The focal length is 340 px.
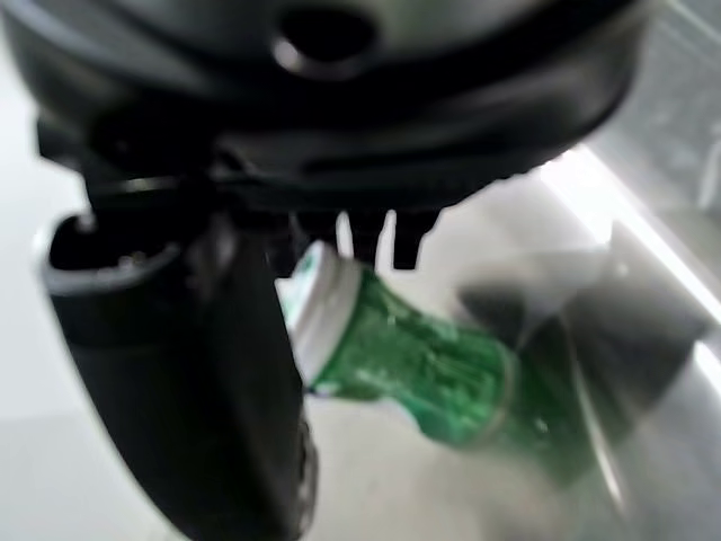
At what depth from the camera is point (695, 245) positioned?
0.594ft

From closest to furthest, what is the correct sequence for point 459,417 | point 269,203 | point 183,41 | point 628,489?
point 183,41
point 269,203
point 459,417
point 628,489

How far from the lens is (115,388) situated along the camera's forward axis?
5.3 cm

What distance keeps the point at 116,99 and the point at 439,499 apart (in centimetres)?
21.3

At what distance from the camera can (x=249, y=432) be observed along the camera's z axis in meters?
0.063

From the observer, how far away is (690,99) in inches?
7.70

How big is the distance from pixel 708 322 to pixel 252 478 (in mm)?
225

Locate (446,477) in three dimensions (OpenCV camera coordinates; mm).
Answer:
(48, 107, 187)

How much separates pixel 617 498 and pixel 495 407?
0.367 ft

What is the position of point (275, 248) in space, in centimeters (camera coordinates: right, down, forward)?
(-2.8, -1.1, 11.5)

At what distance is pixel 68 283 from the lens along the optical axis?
48 mm

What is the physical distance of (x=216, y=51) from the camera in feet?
0.138

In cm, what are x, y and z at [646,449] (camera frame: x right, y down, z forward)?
(14.2, 8.3, 16.8)

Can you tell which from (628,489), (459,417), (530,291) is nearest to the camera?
(459,417)

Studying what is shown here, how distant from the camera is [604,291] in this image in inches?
7.72

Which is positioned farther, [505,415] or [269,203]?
[505,415]

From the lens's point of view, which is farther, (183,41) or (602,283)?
(602,283)

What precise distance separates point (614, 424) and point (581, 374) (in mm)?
27

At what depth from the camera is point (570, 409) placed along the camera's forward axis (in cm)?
18.7

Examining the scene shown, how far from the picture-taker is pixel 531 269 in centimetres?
21.7

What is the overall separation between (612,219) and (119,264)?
24.3cm

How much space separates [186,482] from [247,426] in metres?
0.014

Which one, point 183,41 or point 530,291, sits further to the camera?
point 530,291
